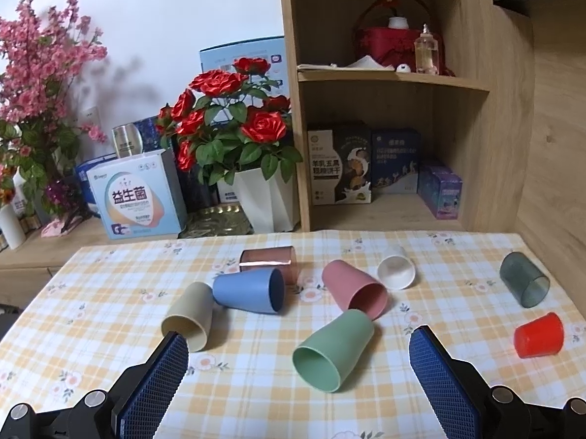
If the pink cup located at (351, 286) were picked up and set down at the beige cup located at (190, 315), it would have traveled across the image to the left.
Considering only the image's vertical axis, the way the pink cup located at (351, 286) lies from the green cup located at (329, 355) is up.
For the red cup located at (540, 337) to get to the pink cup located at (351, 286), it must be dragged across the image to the left.
